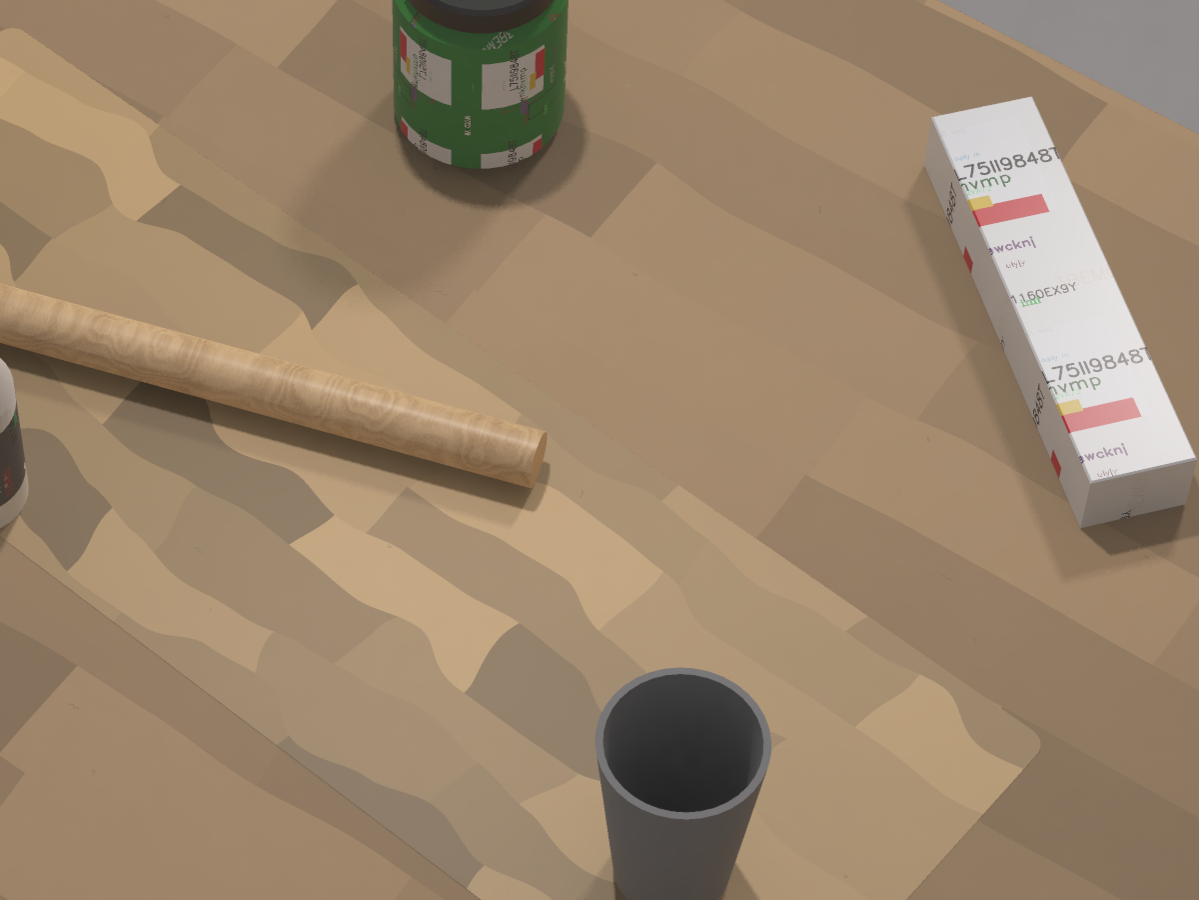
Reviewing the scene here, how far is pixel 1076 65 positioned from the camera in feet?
9.619

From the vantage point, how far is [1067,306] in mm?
1740

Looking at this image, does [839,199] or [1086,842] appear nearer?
[1086,842]

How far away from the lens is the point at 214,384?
5.644 ft

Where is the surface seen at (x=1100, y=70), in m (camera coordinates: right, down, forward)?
(0.363, -0.275, 2.930)

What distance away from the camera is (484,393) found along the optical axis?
174.6 cm

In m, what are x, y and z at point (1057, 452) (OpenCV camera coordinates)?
(0.195, 0.001, 1.723)

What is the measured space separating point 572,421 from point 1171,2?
52.86 inches

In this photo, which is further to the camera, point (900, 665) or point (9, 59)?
point (9, 59)

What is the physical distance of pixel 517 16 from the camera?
1737 millimetres

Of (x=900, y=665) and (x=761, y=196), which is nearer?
(x=900, y=665)

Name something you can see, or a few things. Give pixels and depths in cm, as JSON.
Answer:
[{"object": "box", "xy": [1059, 313], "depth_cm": 173.8}]

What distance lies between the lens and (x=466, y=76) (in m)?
1.760

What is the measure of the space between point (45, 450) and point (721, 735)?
1.111ft

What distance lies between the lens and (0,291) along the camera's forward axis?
5.701 ft

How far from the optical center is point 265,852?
161.2 centimetres

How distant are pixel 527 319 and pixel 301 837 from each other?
10.86 inches
